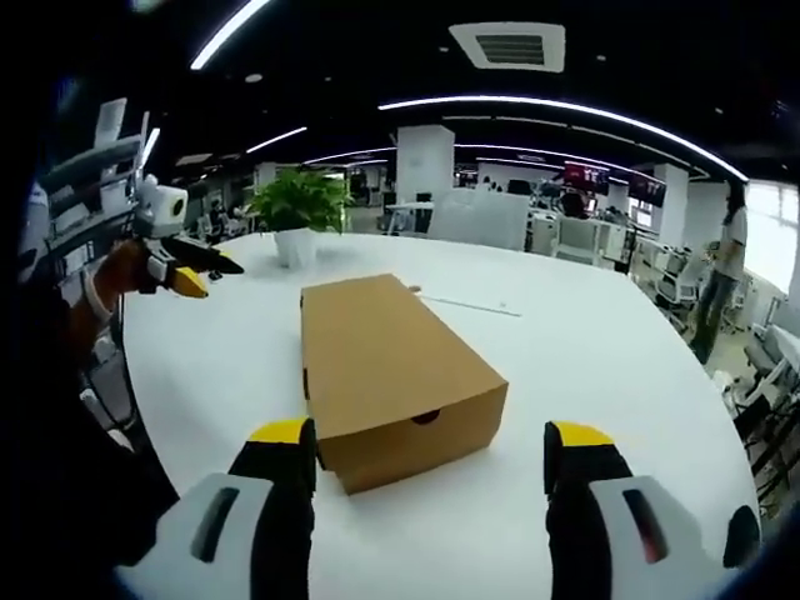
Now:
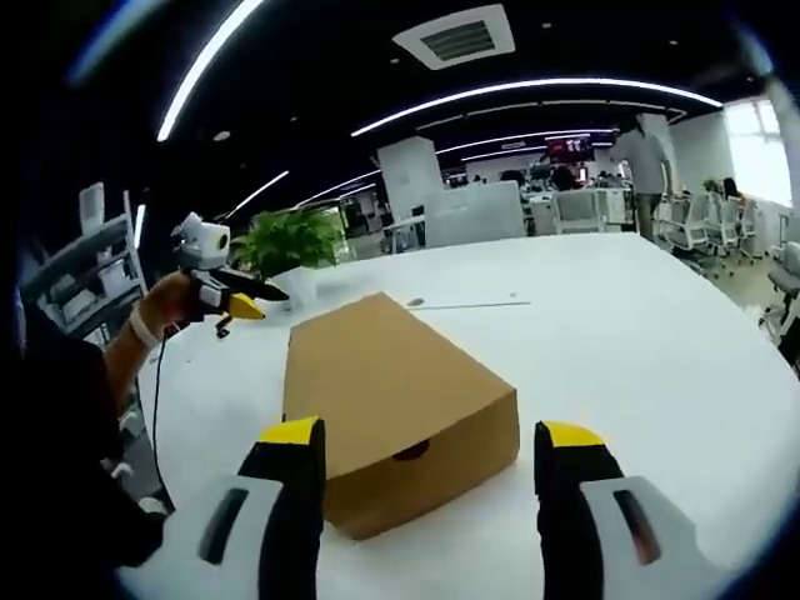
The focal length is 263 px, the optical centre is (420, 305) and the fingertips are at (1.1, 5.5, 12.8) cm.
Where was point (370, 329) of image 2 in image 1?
[378, 305]
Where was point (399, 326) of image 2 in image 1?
[406, 309]
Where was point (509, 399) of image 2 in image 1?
[501, 390]
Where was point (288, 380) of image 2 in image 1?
[302, 338]
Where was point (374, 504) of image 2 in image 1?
[368, 462]
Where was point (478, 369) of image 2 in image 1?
[477, 360]
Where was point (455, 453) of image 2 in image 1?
[449, 426]
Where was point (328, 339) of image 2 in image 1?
[342, 307]
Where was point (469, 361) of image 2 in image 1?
[469, 352]
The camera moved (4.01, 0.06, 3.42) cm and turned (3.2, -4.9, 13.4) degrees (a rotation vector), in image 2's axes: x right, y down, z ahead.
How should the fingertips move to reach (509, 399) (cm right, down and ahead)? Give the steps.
Same point in image 1: (501, 390)
Lens distortion: small
With the camera's turn undone = (501, 390) rotated by (-3.2, 4.9, -13.4) degrees = (548, 385)
Parallax in x = 548 - 509 = 39 px
Pixels from centre = 548 - 420 = 128 px
Depth = (focal length * move right - pixels from centre * move ahead) / parallax = (263 * 4.01 - 128 * 3.42) / 39 = (1054.63 - 437.76) / 39 = 616.87 / 39 = 15.8 cm
Right of the camera ≈ 5.8 cm
Down from the camera ≈ 6.1 cm
Offset = (right, down, depth) - fingertips = (5.8, 6.1, 15.8) - (1.1, 5.5, 12.8) = (4.7, 0.6, 3.0) cm
Is that point where the fingertips would close? no
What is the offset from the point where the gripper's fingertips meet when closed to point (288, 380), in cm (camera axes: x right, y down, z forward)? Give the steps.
Same point in image 1: (302, 338)
Lens distortion: too large to triangulate
Estimated depth ≈ 22.3 cm
Right of the camera ≈ -12.7 cm
Down from the camera ≈ 7.2 cm
Offset = (right, down, depth) - fingertips = (-12.7, 7.2, 22.3) - (1.1, 5.5, 12.8) = (-13.8, 1.7, 9.5) cm
Is that point where the fingertips would close? no
